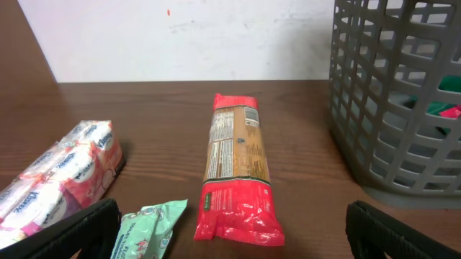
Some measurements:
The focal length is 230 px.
If a wiper moved leftward across the whole photo, which would it pass later, the mint packet at (146,231) or the red pasta package?
A) the mint packet
B) the red pasta package
A

To centre the mint packet at (146,231) by extending the frame, which side should I extend, right or left?
A) right
B) left
B

